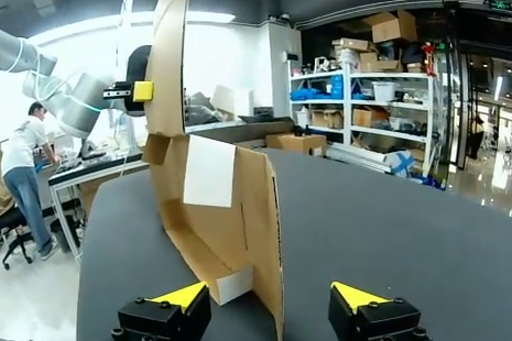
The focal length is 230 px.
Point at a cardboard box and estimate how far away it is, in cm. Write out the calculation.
Pixel: (312, 145)
Edge pixels: (267, 145), (326, 145)
Span in pixels = 326 - 267 = 59 px
Real span ~ 62.9 cm
Distance from the camera = focal length * real span / span in pixels = 230 * 62.9 / 59 = 245.2 cm
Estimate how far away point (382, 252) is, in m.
0.265
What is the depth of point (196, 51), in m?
2.902
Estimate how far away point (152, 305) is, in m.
0.074
